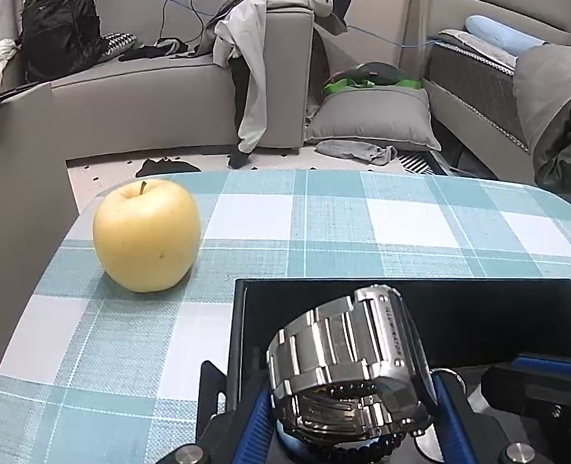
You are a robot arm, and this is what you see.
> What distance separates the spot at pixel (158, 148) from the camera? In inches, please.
approximately 50.5 inches
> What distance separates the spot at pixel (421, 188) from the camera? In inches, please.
approximately 15.4 inches
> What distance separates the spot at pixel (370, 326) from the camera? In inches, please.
approximately 3.4 inches
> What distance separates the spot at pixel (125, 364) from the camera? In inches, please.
approximately 8.0 inches
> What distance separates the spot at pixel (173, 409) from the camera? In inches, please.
approximately 7.1 inches
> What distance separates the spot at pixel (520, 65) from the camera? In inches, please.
approximately 30.6 inches
